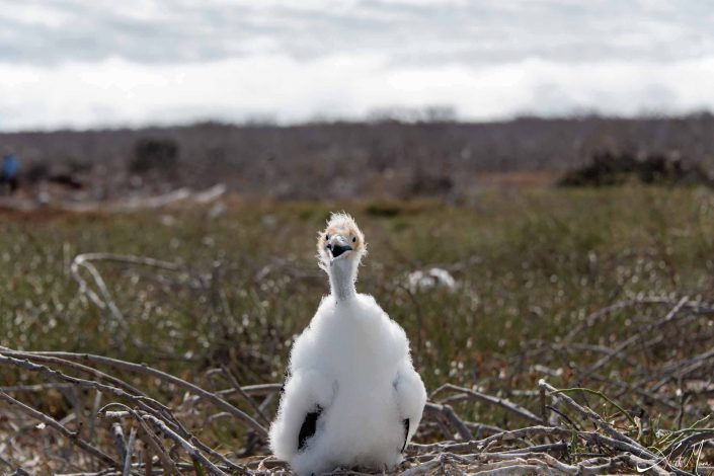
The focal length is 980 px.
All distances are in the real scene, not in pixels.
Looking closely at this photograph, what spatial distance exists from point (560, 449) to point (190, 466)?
1.08m

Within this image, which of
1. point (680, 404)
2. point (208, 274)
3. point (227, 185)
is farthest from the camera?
point (227, 185)

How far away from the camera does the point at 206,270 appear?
6859 mm

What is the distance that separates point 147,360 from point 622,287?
2755mm

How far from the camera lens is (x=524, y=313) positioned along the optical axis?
5.71m

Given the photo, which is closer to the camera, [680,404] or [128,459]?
[128,459]

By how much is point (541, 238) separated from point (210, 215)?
607cm

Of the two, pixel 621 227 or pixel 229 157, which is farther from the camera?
pixel 229 157

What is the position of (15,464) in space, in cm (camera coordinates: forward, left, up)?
(351, 122, -81)

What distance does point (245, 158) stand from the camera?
3988 centimetres

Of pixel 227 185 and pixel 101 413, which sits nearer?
pixel 101 413

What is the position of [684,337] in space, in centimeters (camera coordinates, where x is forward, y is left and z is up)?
(497, -166, -51)

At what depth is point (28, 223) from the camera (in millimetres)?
15125

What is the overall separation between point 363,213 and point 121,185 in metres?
11.3

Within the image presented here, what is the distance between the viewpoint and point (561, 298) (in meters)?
6.15

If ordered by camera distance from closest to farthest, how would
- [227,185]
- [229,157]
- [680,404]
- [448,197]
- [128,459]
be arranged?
1. [128,459]
2. [680,404]
3. [448,197]
4. [227,185]
5. [229,157]

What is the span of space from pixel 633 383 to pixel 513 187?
1942 centimetres

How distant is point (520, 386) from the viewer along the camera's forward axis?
4426mm

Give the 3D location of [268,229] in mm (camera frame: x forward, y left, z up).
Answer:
(13938, 1251, 122)

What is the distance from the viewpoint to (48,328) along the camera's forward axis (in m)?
5.72

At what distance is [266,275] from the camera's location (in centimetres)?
631

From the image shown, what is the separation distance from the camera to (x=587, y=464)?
2.53m

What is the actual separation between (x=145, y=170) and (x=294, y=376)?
30.5m
